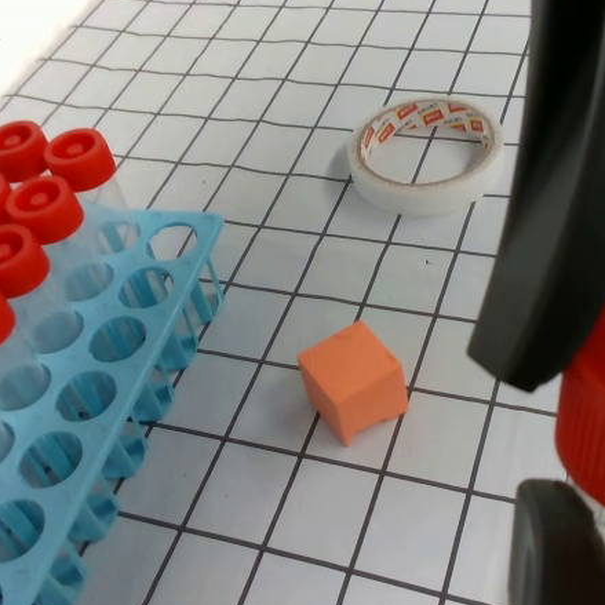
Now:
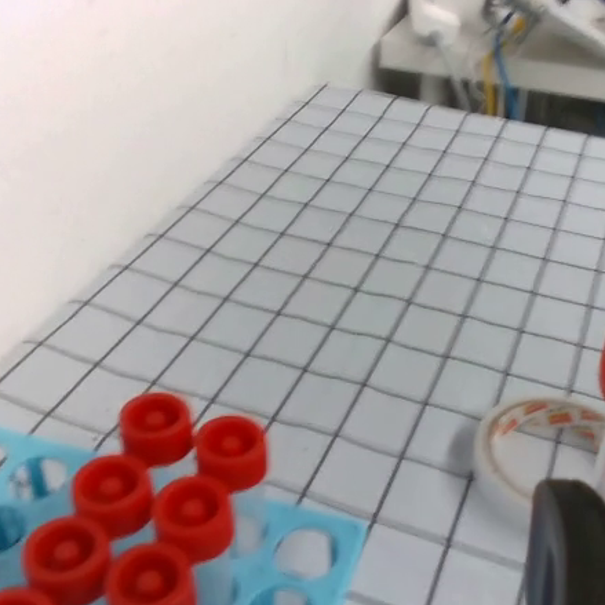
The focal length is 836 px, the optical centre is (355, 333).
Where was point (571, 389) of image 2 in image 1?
[450, 92]
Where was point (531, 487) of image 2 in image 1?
[401, 179]
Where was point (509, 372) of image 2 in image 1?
[393, 88]
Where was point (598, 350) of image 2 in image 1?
[481, 54]
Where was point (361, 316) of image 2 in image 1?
[260, 63]
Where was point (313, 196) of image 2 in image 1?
out of view
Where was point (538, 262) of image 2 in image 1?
out of view
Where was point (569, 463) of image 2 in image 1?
[438, 154]
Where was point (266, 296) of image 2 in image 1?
[173, 61]
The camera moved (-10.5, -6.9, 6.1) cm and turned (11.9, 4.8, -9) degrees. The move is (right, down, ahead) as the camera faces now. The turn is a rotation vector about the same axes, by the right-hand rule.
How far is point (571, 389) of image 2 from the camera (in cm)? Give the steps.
Same point in image 1: (450, 92)
Lens distortion: small
Without the rotation = (450, 92) rotated by (-11.9, -4.8, 9) degrees = (399, 284)
Shift in x = 399 - 571 = -172 px
Pixels from centre = 399 - 355 = 44 px
Depth = (focal length * move right - pixels from centre * move ahead) / shift = (836 * (-10.5) - 44 * 6.1) / (-172) = (-8778 - 268.4) / (-172) = -9046.4 / (-172) = 52.6 cm
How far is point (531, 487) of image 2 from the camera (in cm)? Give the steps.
Same point in image 1: (401, 179)
Lens distortion: small
Without the rotation = (401, 179) rotated by (-11.9, -4.8, 9) degrees = (340, 357)
Shift in x = 340 - 531 = -191 px
Pixels from centre = 340 - 355 = -15 px
Depth = (focal length * move right - pixels from centre * move ahead) / shift = (836 * (-10.5) - (-15) * 6.1) / (-191) = (-8778 - (-91.5)) / (-191) = -8686.5 / (-191) = 45.5 cm
